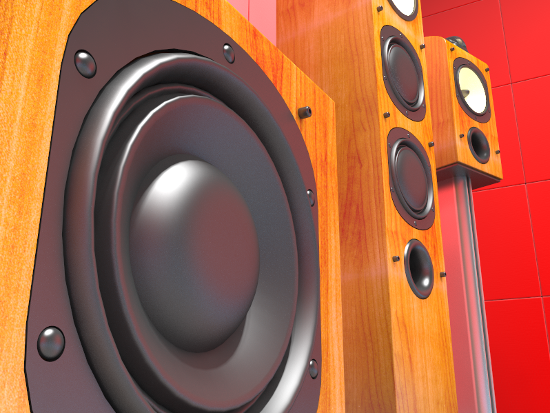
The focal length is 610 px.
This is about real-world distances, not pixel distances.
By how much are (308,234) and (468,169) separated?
115 centimetres

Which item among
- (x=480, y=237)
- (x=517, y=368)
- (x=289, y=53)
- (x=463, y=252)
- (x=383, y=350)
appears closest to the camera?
(x=383, y=350)

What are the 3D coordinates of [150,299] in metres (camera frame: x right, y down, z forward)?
(-0.07, 0.05, 0.34)

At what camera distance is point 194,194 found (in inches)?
14.2

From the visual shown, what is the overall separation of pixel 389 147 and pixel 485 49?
87.0 inches

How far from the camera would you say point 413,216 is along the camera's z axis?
41.1 inches

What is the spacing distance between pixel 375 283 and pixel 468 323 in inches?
24.3

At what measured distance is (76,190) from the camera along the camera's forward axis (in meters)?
0.28

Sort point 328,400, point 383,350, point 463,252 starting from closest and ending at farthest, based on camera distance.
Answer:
1. point 328,400
2. point 383,350
3. point 463,252

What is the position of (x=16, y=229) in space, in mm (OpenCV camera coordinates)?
(-107, 10, 254)

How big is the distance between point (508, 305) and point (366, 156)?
1.86 m

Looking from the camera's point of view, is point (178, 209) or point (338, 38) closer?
point (178, 209)

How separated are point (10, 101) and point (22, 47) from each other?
0.03 m

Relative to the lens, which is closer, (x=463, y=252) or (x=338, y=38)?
(x=338, y=38)

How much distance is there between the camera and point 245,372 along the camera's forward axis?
392 millimetres

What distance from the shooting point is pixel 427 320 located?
1.01 m

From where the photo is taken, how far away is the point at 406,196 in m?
1.04

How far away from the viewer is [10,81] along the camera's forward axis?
0.86 ft

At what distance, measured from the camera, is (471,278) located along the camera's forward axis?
1495 millimetres

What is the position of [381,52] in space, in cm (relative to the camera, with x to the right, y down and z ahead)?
(19, -28, 108)

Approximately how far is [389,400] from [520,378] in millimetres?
1871

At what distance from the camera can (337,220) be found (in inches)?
21.4

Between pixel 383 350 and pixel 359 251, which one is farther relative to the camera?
pixel 359 251
